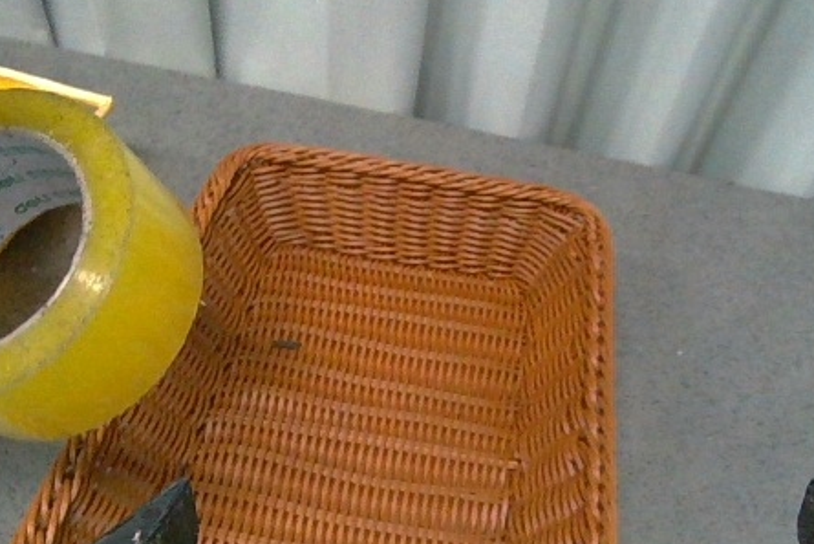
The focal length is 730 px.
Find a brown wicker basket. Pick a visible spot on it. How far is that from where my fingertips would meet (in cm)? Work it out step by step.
Where the fingertips would meet: pixel (482, 498), depth ≈ 10.0 cm
Brown wicker basket: pixel (381, 407), depth ≈ 40.4 cm
Forward = object depth - fingertip depth = 40.4 - 10.0 = 30.4 cm
Right of the fingertips ≈ -3.2 cm
Down from the fingertips ≈ 1.8 cm
Distance = √(forward² + right² + down²) = √(30.4² + (-3.2)² + 1.8²) = 30.6 cm
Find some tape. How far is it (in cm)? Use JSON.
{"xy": [19, 290], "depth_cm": 27.8}
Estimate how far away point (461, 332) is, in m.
0.44
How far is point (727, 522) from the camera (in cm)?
39.4
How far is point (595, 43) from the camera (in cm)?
58.1
